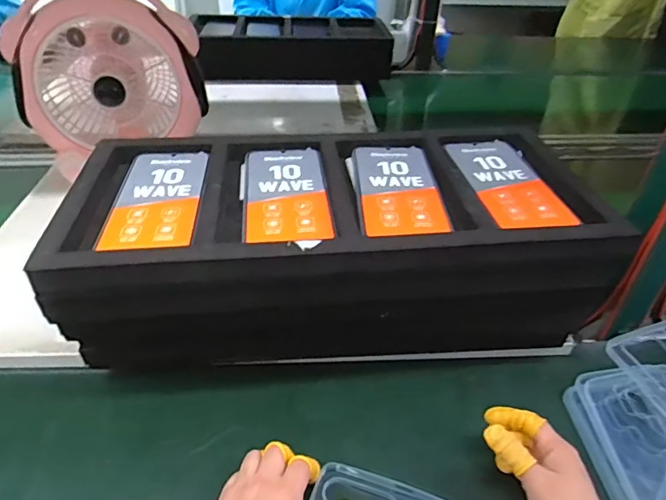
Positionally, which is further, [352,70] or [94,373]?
[352,70]

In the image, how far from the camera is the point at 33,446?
1.465 feet

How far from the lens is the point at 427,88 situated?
4.337 feet

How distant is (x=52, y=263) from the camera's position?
0.368m

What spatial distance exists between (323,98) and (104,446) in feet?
2.711

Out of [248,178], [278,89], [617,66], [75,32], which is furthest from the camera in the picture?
[617,66]

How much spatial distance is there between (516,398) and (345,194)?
27.1cm

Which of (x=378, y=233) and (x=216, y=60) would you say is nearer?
(x=378, y=233)

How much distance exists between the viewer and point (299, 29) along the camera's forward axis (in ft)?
3.975

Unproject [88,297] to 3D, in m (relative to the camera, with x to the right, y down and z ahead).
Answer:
(-0.194, 0.037, 0.391)

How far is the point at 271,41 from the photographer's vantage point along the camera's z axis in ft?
3.799

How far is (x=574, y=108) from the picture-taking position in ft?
5.623

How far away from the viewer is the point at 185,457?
1.447 ft

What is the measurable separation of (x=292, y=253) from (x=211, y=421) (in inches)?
7.95

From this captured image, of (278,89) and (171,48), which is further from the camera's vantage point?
(278,89)

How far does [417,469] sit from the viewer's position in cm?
43.1

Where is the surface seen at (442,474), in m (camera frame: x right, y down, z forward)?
(0.095, 0.194, 0.428)

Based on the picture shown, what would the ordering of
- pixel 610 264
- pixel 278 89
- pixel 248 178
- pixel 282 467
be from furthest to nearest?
pixel 278 89
pixel 248 178
pixel 610 264
pixel 282 467

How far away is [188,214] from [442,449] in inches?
11.98

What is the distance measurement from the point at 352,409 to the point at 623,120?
1.402m

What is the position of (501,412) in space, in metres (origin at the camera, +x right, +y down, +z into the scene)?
(0.144, 0.139, 0.423)

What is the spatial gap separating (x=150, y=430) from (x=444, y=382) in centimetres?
29.4

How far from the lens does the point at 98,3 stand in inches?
25.62
